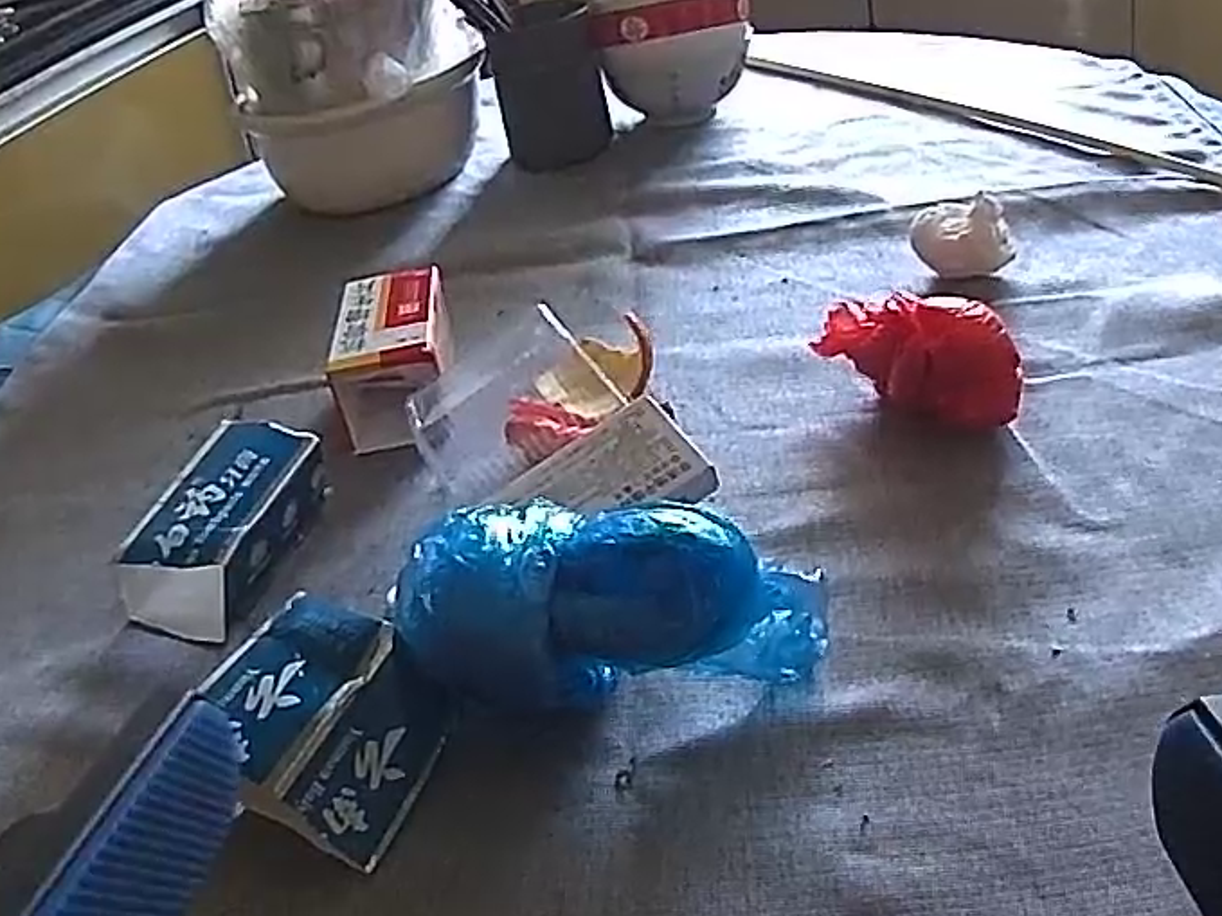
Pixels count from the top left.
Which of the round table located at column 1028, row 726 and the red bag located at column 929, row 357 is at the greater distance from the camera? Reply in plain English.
The red bag, it's more distant.

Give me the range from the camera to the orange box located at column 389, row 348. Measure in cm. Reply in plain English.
Somewhere near 47.3 cm.

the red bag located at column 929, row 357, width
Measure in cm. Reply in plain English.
Probably around 5.0 cm.

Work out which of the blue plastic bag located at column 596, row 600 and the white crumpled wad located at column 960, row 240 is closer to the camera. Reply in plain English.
The blue plastic bag is nearer.

